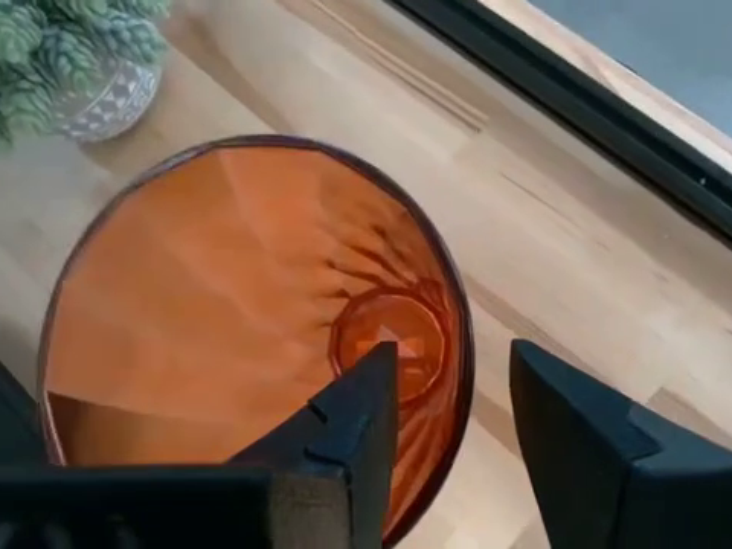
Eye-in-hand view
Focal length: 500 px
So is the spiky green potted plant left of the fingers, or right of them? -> left
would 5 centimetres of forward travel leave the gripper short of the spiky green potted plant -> yep
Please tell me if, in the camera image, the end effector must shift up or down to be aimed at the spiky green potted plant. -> up
